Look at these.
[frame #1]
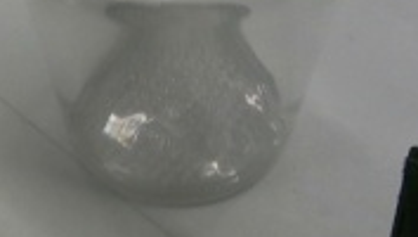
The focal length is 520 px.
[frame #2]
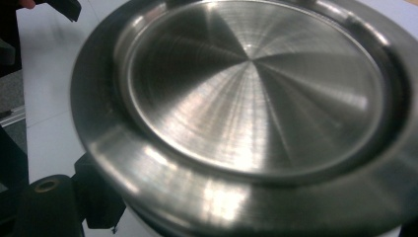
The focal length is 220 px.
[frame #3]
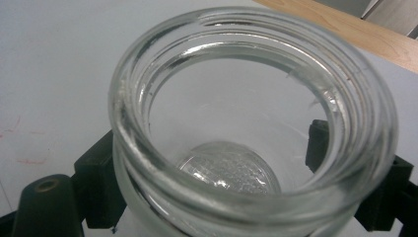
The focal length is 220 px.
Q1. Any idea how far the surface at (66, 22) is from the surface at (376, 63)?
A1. 323 millimetres

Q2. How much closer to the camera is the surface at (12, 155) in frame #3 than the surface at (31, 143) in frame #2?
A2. 55 millimetres

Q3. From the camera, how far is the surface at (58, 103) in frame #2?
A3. 228 millimetres

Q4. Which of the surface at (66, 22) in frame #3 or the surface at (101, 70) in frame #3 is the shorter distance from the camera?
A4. the surface at (101, 70) in frame #3

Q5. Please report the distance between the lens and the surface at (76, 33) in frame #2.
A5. 300 millimetres

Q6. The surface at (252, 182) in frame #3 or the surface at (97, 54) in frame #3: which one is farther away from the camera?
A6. the surface at (97, 54) in frame #3

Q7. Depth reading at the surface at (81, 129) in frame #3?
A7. 158 millimetres

